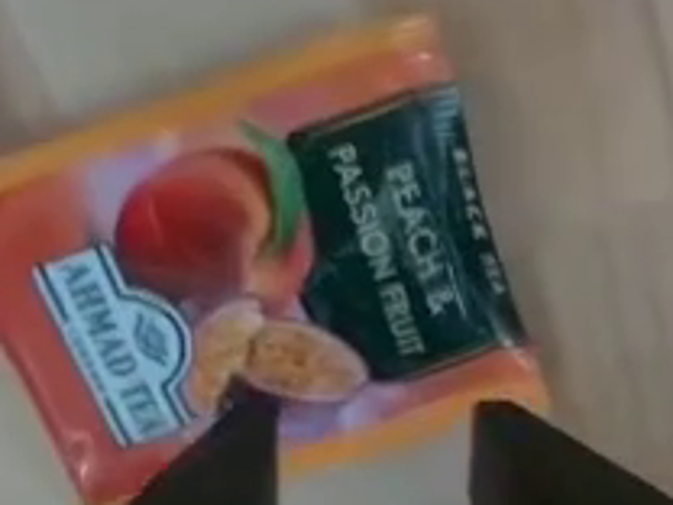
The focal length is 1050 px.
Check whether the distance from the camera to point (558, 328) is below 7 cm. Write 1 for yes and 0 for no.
0
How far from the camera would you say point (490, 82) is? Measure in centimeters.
14.7 cm.
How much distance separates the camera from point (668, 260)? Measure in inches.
6.3 in.
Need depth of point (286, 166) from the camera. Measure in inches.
5.8 in.
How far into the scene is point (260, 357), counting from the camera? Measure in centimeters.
15.9 cm.
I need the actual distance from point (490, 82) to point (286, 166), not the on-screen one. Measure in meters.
0.031 m.
